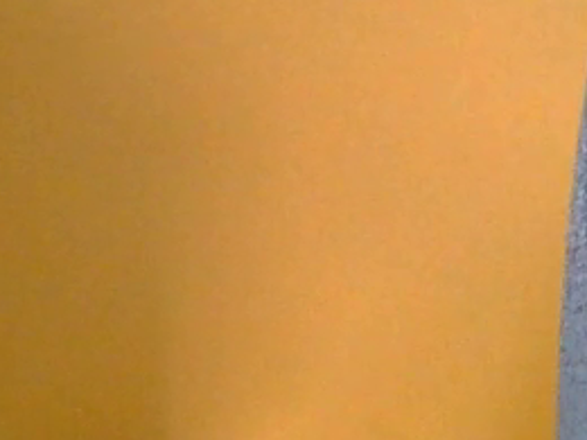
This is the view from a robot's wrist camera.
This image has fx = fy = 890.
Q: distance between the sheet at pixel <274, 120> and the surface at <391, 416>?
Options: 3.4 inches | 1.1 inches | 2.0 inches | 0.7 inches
2.0 inches

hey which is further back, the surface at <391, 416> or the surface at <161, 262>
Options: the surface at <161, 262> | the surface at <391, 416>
the surface at <391, 416>

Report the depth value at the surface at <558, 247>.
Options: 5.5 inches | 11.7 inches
5.5 inches

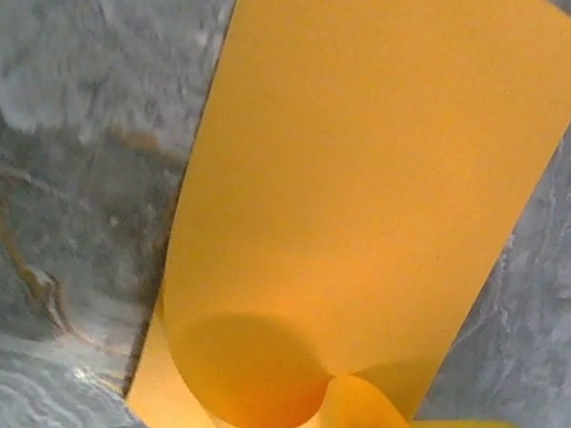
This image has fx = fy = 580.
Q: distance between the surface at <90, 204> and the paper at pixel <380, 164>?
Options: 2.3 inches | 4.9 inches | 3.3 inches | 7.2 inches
2.3 inches

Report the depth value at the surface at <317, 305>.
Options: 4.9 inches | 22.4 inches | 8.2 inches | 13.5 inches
4.9 inches

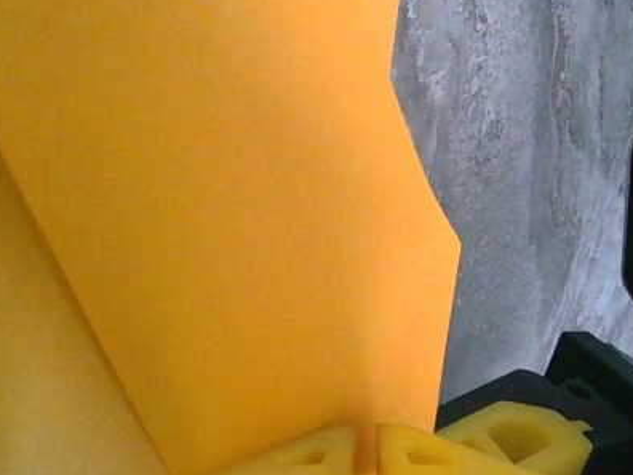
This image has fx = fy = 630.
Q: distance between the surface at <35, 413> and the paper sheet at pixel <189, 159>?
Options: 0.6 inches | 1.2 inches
1.2 inches

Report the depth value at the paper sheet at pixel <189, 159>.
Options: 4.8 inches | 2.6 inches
2.6 inches

